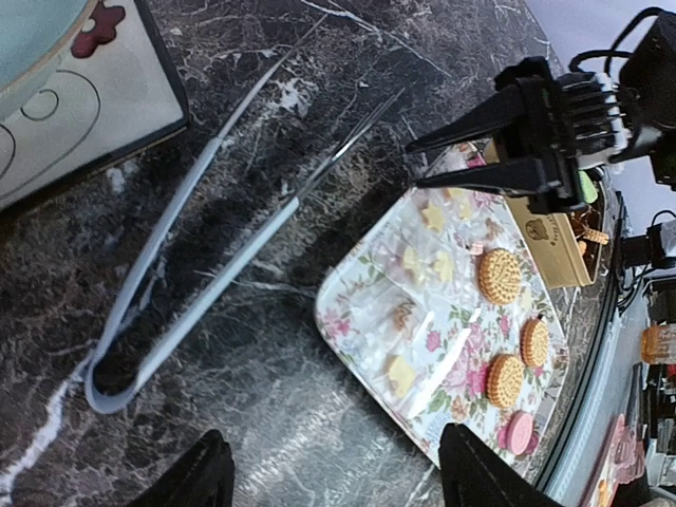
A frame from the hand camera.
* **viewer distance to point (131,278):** 0.15 meters
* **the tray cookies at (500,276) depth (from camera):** 0.27 meters
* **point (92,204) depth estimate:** 0.14 meters
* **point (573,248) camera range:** 0.30 meters
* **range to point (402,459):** 0.22 meters
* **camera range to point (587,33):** 0.55 meters
